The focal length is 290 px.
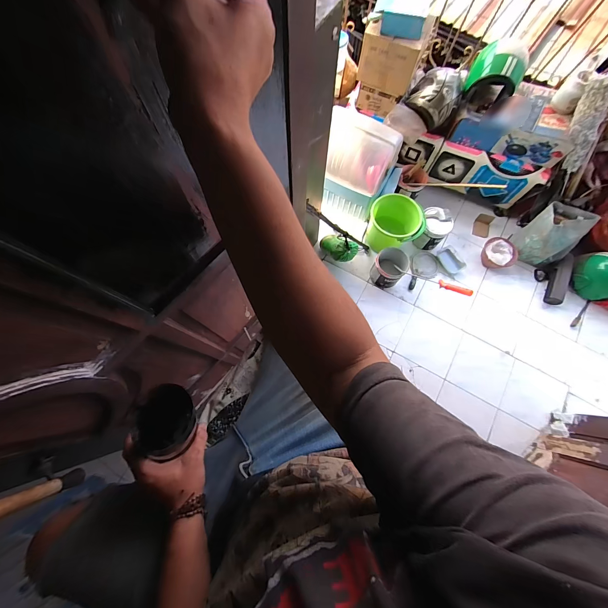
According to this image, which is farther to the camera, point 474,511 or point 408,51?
point 408,51

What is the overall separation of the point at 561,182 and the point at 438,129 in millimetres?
723

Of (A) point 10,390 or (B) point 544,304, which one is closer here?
(A) point 10,390

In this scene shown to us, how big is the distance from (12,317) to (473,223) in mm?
2135

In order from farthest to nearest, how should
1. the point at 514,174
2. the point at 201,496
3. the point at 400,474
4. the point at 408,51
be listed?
the point at 514,174, the point at 408,51, the point at 201,496, the point at 400,474

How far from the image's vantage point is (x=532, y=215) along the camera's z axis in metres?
1.683

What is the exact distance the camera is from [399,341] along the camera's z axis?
1592mm

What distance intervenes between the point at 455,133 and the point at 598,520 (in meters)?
2.024

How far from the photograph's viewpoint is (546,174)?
5.141 ft

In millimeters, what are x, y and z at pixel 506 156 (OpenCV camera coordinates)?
(1135, -825, 1614)

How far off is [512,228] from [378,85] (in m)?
1.181

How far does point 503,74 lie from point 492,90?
0.074 metres

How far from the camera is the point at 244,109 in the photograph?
0.588 feet

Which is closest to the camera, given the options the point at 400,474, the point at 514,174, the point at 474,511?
the point at 474,511

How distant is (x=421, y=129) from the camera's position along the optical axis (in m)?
1.584

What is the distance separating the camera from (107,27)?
0.233 m

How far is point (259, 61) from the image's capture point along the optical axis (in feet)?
0.604

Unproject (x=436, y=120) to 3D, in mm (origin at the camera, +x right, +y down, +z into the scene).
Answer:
(714, -990, 1551)

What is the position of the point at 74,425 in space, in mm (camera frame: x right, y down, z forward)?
(-455, 242, 571)

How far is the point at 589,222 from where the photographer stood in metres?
1.531

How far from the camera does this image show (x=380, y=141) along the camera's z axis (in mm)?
1501

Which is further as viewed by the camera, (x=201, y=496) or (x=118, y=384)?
(x=118, y=384)

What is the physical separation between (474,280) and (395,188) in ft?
2.373
